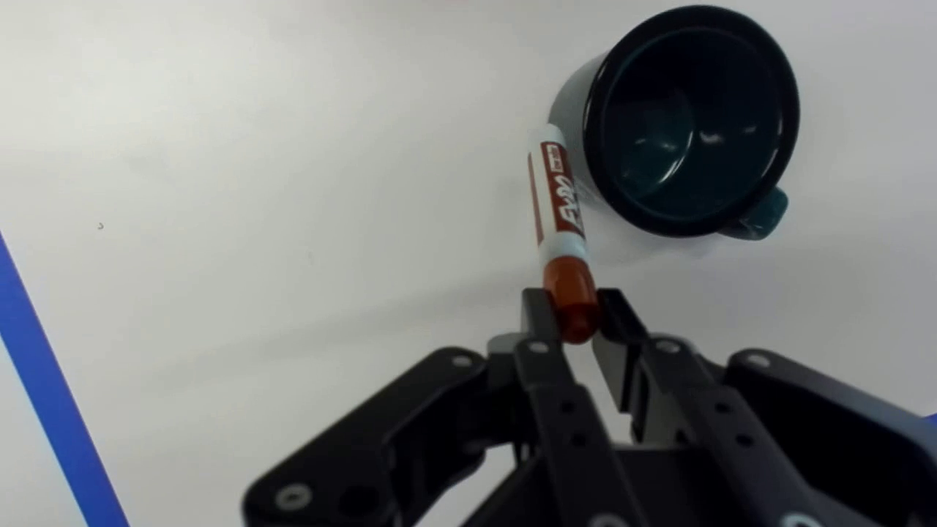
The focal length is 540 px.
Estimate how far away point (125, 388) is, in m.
0.332
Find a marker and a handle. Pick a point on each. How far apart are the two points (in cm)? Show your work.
Marker: at (561, 235), depth ≈ 18.5 cm
Handle: at (756, 224), depth ≈ 27.4 cm
Gap in the image plane ≈ 11.5 cm
Depth gap = 27.4 − 18.5 = 8.9 cm
Straight-line distance = √(gap in the image plane² + depth gap²) = √(11.5² + 8.9²) = 14.5 cm
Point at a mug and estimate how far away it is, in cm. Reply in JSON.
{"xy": [675, 114], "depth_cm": 32.3}
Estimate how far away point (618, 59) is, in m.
0.238
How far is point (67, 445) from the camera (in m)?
0.335
